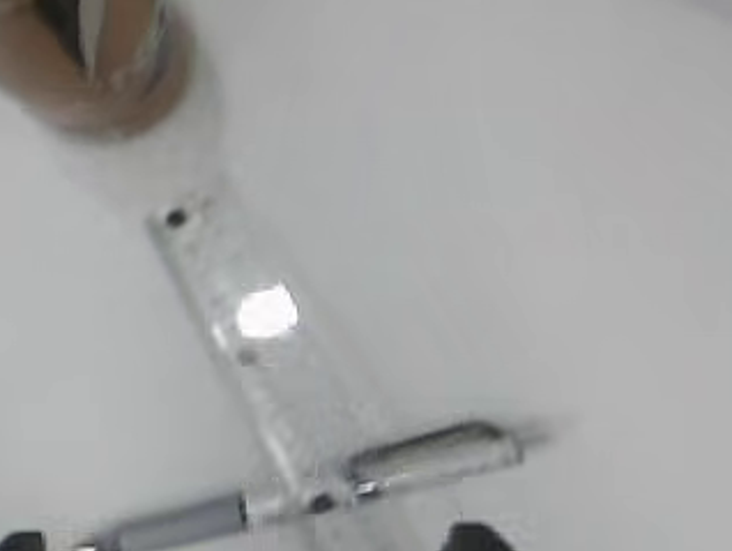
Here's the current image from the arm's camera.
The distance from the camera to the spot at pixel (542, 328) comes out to three hundred forty-five millimetres.
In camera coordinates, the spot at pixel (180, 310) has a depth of three hundred forty-six millimetres.
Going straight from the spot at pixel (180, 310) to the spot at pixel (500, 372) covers ninety-nine millimetres.
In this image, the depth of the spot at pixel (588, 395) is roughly three hundred forty-three millimetres.
